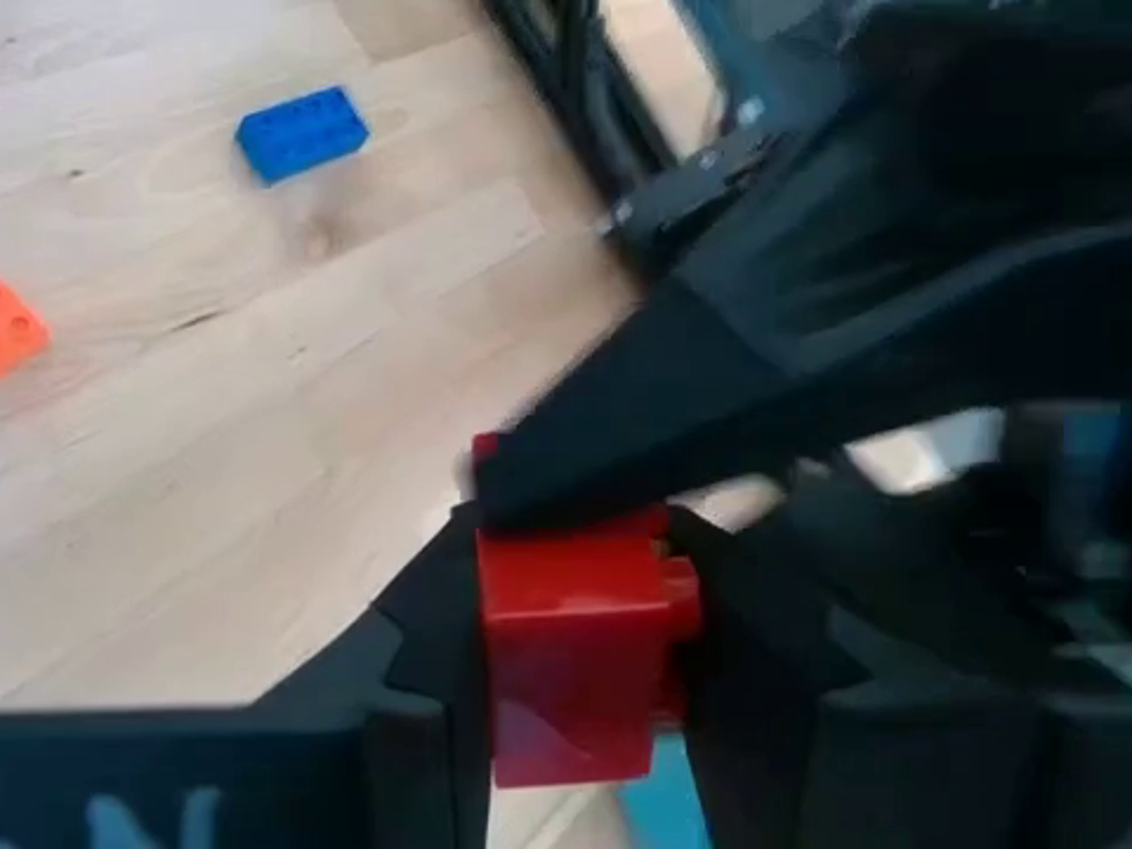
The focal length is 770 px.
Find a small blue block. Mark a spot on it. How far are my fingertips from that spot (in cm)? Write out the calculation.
Where the fingertips would meet: at (564, 556), depth ~ 10.9 cm
Small blue block: at (305, 130), depth ~ 41.0 cm
Forward = object depth - fingertip depth = 41.0 - 10.9 = 30.1 cm
Right of the fingertips ~ -11.0 cm
Down from the fingertips ~ -17.7 cm
Total distance = sqrt(forward**2 + right**2 + down**2) = sqrt(30.1**2 + (-11.0)**2 + (-17.7)**2) = 36.6 cm
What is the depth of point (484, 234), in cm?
48.2
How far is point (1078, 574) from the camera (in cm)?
12.0
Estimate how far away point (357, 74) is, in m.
0.459
